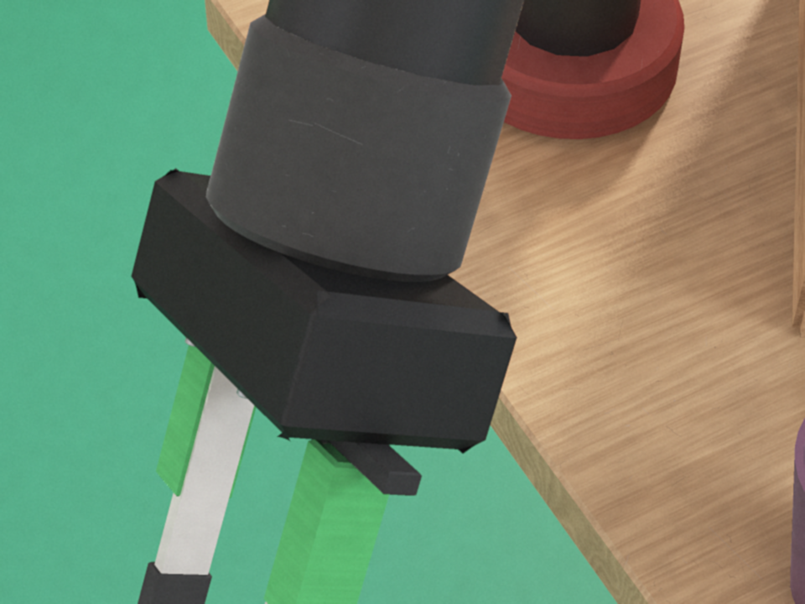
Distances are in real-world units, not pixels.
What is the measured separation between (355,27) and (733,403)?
39.5cm

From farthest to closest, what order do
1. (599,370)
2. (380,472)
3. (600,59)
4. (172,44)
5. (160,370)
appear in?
1. (172,44)
2. (160,370)
3. (600,59)
4. (599,370)
5. (380,472)

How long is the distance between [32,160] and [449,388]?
1.316 m

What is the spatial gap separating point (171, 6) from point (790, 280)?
1118 mm

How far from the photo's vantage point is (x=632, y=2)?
881 millimetres

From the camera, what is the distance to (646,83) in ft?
2.909

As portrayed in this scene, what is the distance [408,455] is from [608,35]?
0.700 m

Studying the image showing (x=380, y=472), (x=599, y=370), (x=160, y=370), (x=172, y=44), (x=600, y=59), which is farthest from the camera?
(x=172, y=44)

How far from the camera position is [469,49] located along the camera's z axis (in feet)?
1.524

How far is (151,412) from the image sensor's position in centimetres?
156.1

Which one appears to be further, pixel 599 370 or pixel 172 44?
pixel 172 44

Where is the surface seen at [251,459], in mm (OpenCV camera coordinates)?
(-118, 123, 1533)

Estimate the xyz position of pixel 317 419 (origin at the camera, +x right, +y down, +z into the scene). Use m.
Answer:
(-0.020, 0.027, 0.457)

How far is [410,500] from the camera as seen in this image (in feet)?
4.951

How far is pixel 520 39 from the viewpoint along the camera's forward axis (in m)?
0.897

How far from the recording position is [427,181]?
468mm

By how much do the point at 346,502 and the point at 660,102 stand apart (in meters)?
0.474

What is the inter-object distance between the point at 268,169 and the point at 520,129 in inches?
17.55

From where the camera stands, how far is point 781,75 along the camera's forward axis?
932 millimetres

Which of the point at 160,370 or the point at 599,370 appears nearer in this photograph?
the point at 599,370

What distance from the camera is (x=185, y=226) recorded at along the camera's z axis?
507 mm

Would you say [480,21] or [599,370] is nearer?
[480,21]

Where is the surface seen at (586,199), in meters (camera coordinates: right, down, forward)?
(0.083, -0.046, 0.881)
